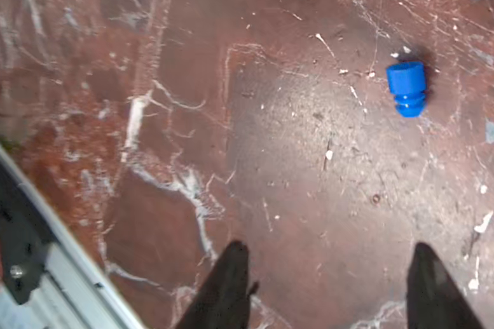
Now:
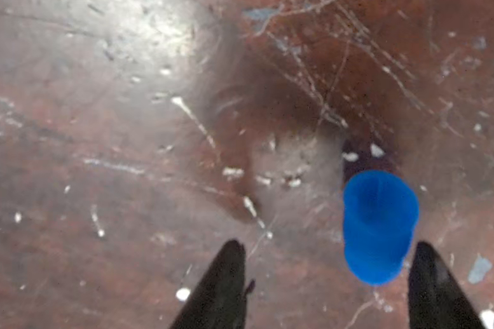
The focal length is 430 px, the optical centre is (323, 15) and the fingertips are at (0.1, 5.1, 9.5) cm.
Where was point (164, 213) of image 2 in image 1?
[317, 99]
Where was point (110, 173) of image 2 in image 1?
[296, 78]
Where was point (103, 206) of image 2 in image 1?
[293, 97]
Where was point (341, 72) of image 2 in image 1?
[381, 9]
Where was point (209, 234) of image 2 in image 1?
[338, 109]
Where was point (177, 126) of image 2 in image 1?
[319, 48]
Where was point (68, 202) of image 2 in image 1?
[281, 96]
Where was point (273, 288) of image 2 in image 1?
[372, 148]
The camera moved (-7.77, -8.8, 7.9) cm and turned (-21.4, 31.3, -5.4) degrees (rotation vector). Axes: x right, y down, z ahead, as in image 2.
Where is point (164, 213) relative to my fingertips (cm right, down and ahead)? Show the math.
Same point in image 1: (317, 99)
Lens distortion: small
With the camera's turn undone = (317, 99) rotated by (21.4, -31.3, 5.4) degrees = (49, -82)
Disparity in y = -82 - 213 = -295 px
Pixels from centre = -82 - 15 = -97 px
Depth = (focal length * move down - pixels from centre * move ahead) / disparity = (430 * (-8.8) - (-97) * 7.9) / (-295) = (-3784 - (-766.3)) / (-295) = -3017.7 / (-295) = 10.2 cm
Right of the camera: about -3.8 cm
Down from the camera: about 4.4 cm
Offset = (right, down, depth) - fingertips = (-3.8, 4.4, 10.2) - (0.1, 5.1, 9.5) = (-3.9, -0.7, 0.7) cm
If I closed now, would that point be between the fingertips? maybe
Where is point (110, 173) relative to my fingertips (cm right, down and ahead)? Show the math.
Same point in image 1: (296, 78)
Lens distortion: small
With the camera's turn undone = (296, 78) rotated by (21.4, -31.3, 5.4) degrees = (18, -110)
Disparity in y = -110 - 173 = -283 px
Pixels from centre = -110 - 15 = -125 px
Depth = (focal length * move down - pixels from centre * move ahead) / disparity = (430 * (-8.8) - (-125) * 7.9) / (-283) = (-3784 - (-987.5)) / (-283) = -2796.5 / (-283) = 9.9 cm
Right of the camera: about -4.9 cm
Down from the camera: about 3.4 cm
Offset = (right, down, depth) - fingertips = (-4.9, 3.4, 9.9) - (0.1, 5.1, 9.5) = (-5.0, -1.7, 0.4) cm
If I closed now, would that point be between the fingertips? maybe
